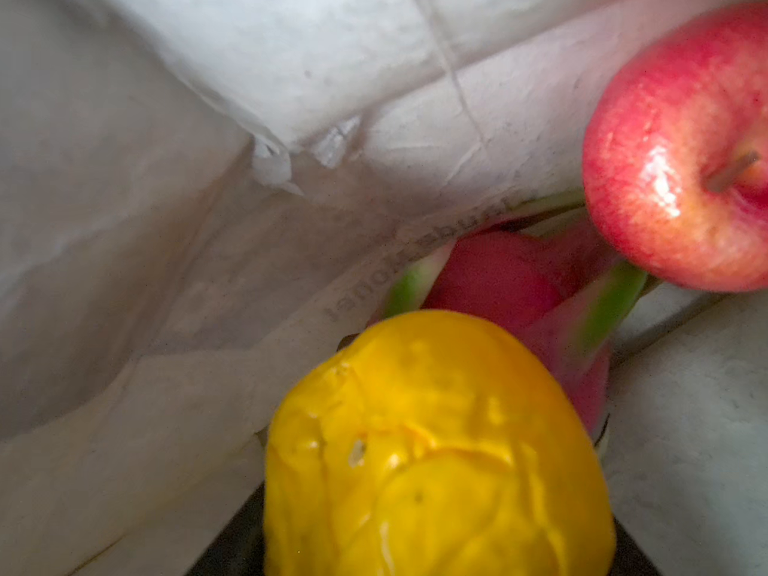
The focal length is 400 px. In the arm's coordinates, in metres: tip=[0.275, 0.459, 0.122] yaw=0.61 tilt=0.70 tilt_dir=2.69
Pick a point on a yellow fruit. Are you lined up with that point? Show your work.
Yellow fruit: at (435, 477)
Spot straight below the gripper: (414, 493)
Gap right in the image ≈ 0.018 m
Gap up in the image ≈ 0.017 m
Image right, in the arm's axes = (cos(yaw), sin(yaw)) = (cos(0.61), sin(0.61)) = (0.820, 0.573)
Image up, in the arm's axes = (-sin(yaw), cos(yaw)) = (-0.573, 0.820)
Move = gap right · image right + gap up · image up = 0.018 · (0.820, 0.573) + 0.017 · (-0.573, 0.820) = (0.005, 0.024) m
Goal = tip + move = (0.275, 0.459) + (0.005, 0.024) = (0.280, 0.483) m
Length of the move = √(0.005² + 0.024²) = 0.025 m
Lined up (within 0.02 m)? 0.025 ≥ 0.02, so no
